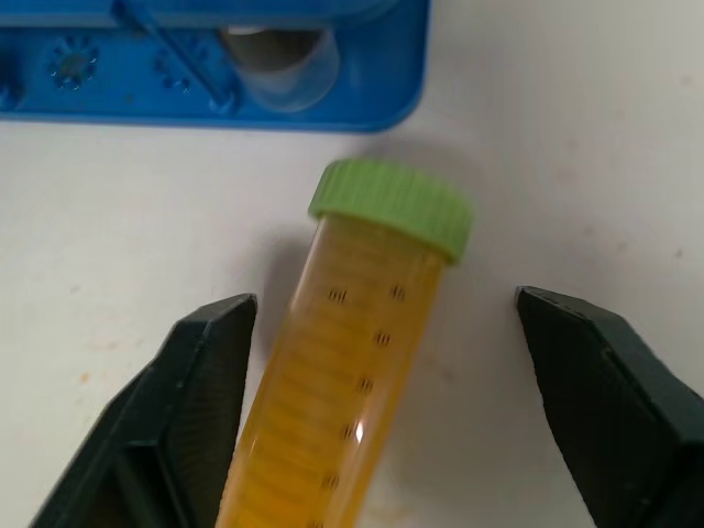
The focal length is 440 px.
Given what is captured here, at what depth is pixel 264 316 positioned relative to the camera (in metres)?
0.116

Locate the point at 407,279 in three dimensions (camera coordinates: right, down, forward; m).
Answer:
(0.013, 0.003, 0.089)

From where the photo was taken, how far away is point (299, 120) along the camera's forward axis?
0.381 ft

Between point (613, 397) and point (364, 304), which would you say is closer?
point (613, 397)

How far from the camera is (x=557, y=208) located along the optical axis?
10.5cm

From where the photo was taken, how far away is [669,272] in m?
0.099

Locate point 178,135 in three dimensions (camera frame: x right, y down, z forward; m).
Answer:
(-0.051, -0.039, 0.131)

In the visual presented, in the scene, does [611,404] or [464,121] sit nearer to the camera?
[611,404]

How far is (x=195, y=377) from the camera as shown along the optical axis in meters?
0.066

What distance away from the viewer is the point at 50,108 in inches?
5.36

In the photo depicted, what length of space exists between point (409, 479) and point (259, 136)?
0.320 feet

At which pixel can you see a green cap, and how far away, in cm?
(394,205), 8.8 cm

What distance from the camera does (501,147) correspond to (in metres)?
0.110

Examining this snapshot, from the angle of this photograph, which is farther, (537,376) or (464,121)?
(464,121)

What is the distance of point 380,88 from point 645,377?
87 millimetres

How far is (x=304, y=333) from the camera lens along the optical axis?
9.1 centimetres

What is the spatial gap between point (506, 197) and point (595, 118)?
0.101 feet

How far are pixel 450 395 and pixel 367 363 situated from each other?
0.92 inches
